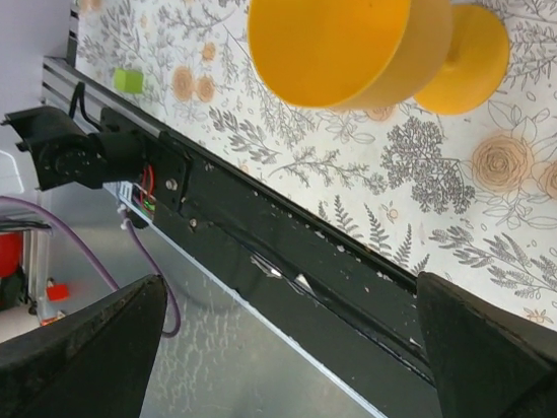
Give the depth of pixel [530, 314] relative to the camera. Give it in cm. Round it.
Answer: 30 cm
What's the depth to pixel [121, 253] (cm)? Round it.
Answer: 66 cm
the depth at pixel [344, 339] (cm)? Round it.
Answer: 40 cm
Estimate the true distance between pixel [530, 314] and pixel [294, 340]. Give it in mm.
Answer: 226 mm
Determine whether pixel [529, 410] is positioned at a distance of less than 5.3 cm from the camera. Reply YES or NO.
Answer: NO
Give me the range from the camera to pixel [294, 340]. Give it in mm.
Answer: 447 mm
